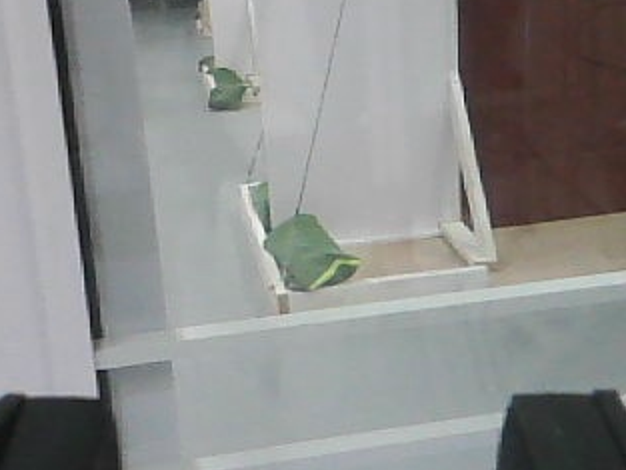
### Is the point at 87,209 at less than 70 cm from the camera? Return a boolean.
True

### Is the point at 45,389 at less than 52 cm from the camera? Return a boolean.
True

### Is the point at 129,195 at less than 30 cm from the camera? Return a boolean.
False

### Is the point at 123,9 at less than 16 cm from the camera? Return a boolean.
False

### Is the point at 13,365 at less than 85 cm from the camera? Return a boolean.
True

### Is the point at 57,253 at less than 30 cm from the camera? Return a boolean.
False

